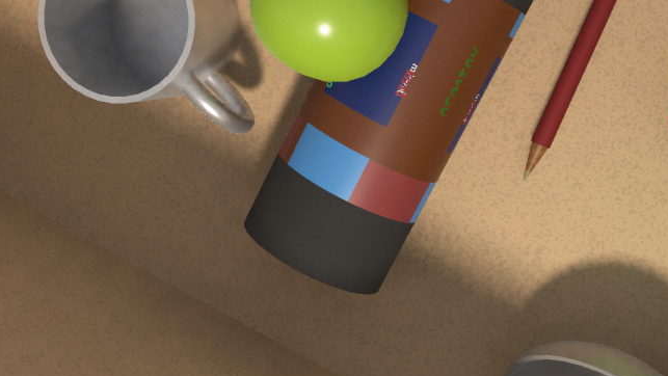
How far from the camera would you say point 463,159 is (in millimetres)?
483

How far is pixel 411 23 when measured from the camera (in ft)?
1.321

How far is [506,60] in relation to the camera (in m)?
0.473

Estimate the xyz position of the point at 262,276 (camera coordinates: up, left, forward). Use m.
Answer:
(-0.049, 0.040, 0.509)

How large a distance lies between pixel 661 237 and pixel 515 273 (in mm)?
76

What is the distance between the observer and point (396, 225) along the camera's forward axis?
43.2 cm

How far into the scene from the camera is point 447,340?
0.498 metres

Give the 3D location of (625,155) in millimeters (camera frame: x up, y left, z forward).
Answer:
(17, -149, 470)

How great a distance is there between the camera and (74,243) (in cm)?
50.7

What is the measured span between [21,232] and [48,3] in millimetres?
130

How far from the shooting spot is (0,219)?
19.27 inches

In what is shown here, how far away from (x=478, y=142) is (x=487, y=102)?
0.021 m

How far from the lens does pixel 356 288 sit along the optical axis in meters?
0.435

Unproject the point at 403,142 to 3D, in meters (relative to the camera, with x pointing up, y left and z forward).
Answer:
(0.020, -0.031, 0.414)

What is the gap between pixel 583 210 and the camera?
0.477 m
